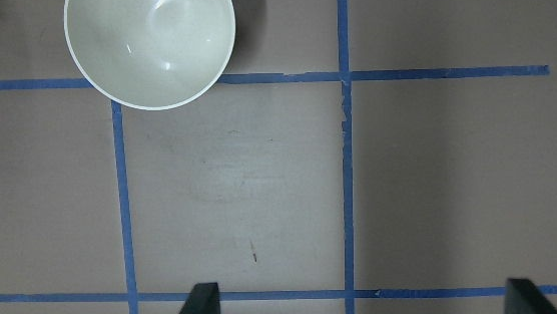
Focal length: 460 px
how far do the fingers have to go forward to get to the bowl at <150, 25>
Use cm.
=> 32.1 centimetres.
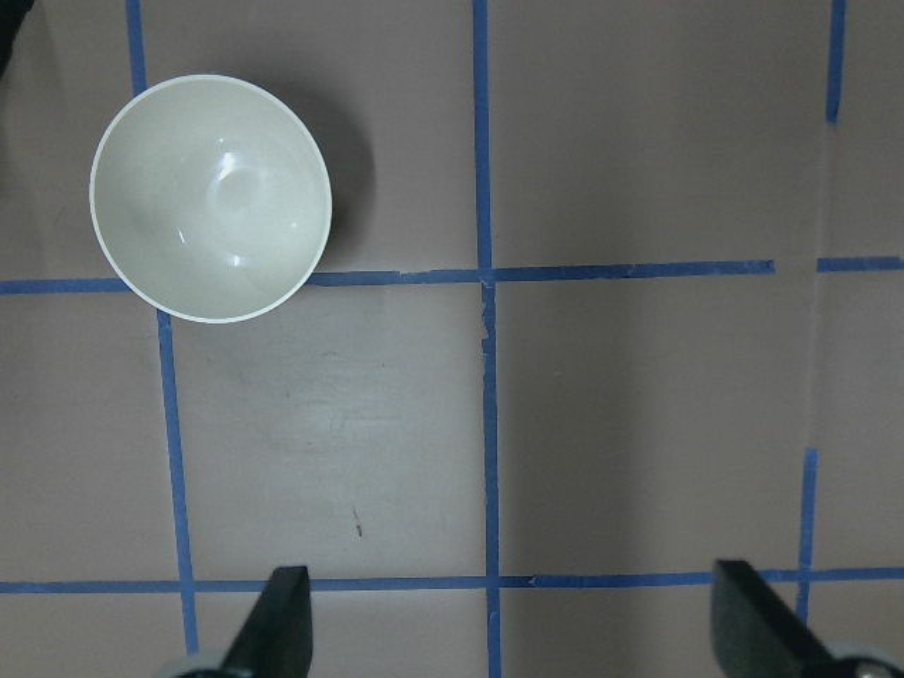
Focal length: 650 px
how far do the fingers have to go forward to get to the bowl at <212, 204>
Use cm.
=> 32.1 centimetres.
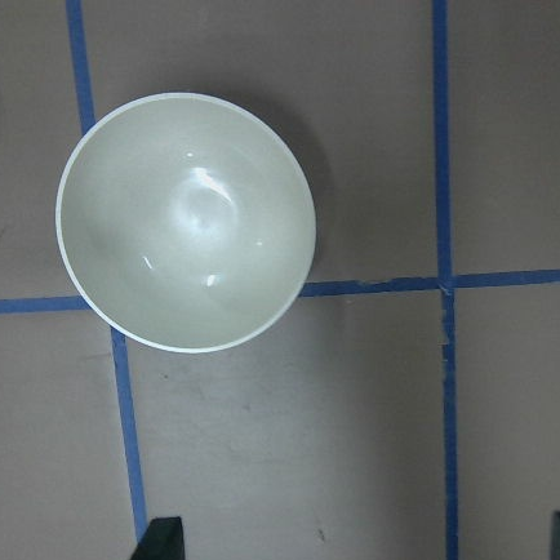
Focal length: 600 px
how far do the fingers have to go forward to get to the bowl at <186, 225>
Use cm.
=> 26.6 centimetres.
